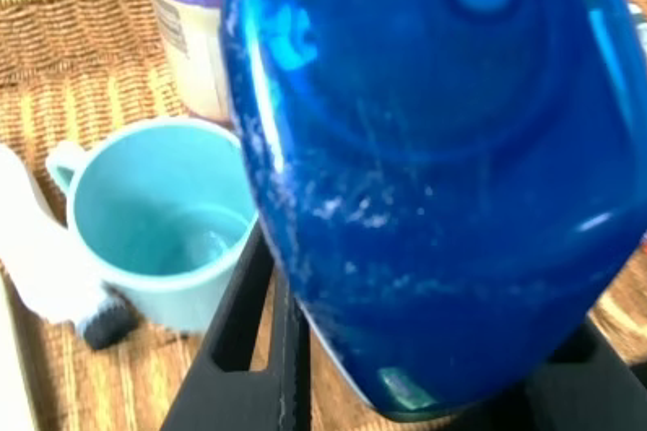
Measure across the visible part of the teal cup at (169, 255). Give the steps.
True span ~ 9.8 cm
Endpoints: (135, 124), (189, 331)
Span in the image = sqrt((189 - 135)**2 + (331 - 124)**2) = 214 px
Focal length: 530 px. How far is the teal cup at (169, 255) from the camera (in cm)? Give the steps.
Depth = focal length * true span / span in the image = 530 * 9.8 / 214 = 24.3 cm
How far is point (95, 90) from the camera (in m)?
0.361
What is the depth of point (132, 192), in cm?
25.1
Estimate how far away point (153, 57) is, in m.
0.376
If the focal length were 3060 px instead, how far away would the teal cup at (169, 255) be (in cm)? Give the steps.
Depth = focal length * true span / span in the image = 3060 * 9.8 / 214 = 140.1 cm
